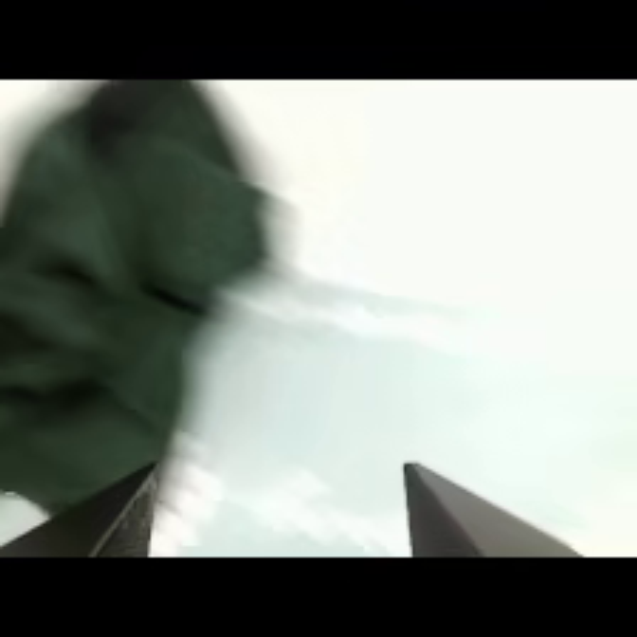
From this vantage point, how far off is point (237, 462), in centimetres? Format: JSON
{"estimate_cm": 36.9}
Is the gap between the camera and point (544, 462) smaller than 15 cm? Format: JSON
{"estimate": false}
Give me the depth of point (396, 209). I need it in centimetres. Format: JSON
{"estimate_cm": 29.7}
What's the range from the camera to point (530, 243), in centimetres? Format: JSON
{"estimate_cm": 28.7}
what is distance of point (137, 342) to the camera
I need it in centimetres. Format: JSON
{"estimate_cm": 35.6}
